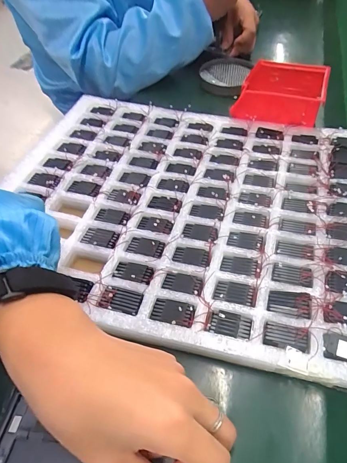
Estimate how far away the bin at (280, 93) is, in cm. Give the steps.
Opposite edges: (242, 86), (326, 98)
Physical span ≈ 13.5 cm
Span in pixels = sqrt((326 - 242)^2 + (98 - 86)^2) = 85 px
Focal length ≈ 300 px
Distance from the camera = focal length * physical span / span in pixels = 300 * 13.5 / 85 = 47.6 cm
